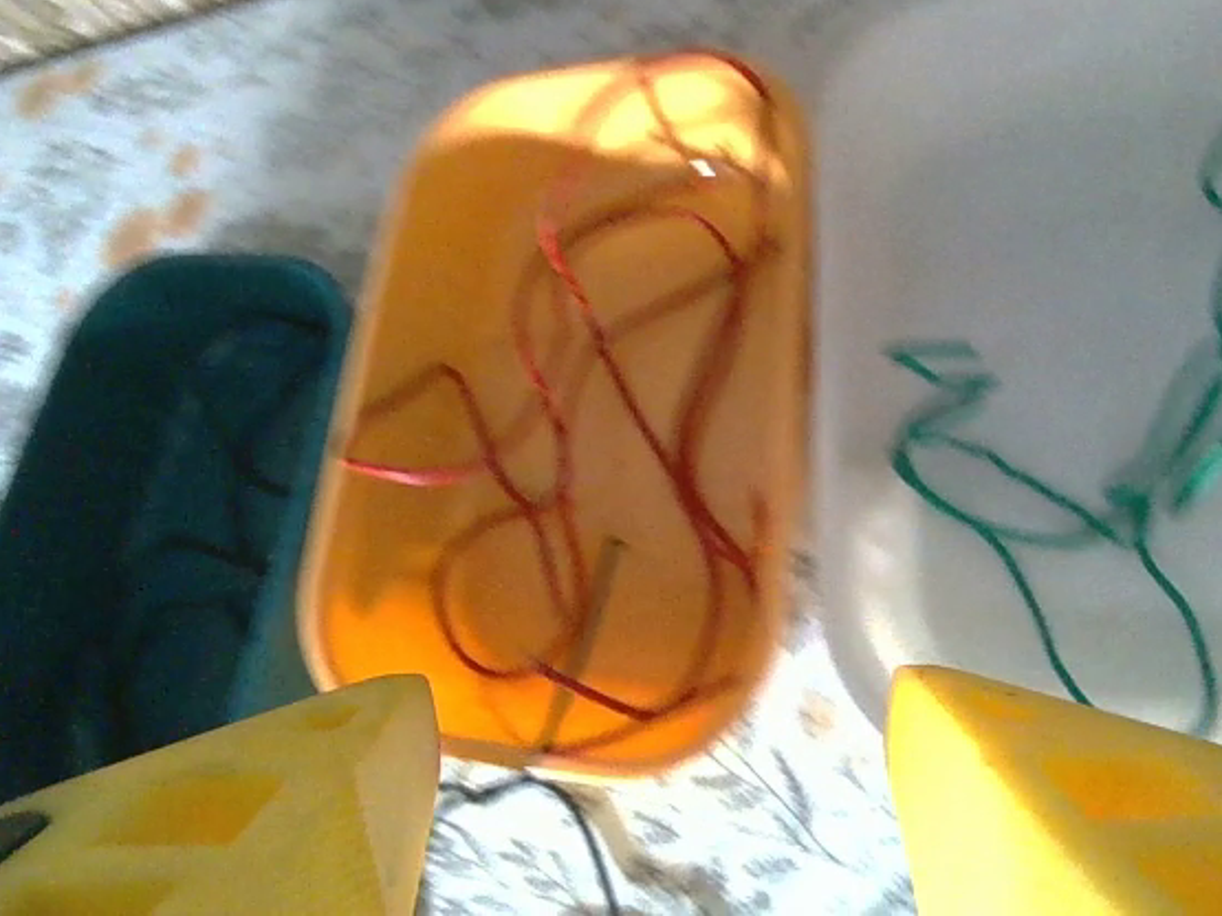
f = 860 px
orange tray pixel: column 415, row 256
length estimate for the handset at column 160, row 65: Not in view.
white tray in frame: Yes.
